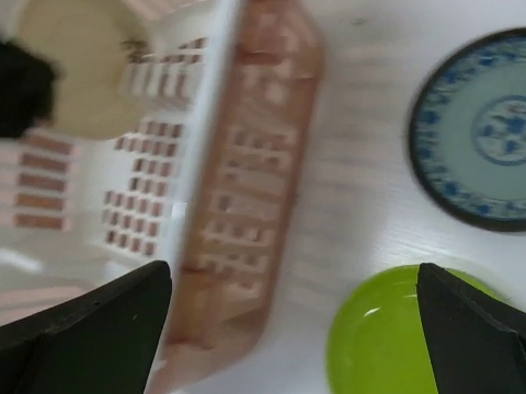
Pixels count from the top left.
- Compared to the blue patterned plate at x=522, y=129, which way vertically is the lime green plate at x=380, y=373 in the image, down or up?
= down
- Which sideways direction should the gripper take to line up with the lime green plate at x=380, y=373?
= right
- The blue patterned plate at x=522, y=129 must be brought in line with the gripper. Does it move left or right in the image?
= left
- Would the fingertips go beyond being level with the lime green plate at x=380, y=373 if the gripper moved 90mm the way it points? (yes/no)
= yes
